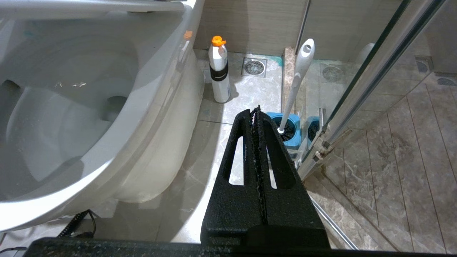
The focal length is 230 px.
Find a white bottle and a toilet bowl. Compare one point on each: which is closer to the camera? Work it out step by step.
White bottle: pixel (218, 51), depth ~ 65.8 cm
Toilet bowl: pixel (102, 76), depth ~ 57.6 cm
Compare the depths: 57.6 < 65.8
Closer: toilet bowl
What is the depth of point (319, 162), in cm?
47.1
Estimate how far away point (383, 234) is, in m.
0.577
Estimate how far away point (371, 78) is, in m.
0.270
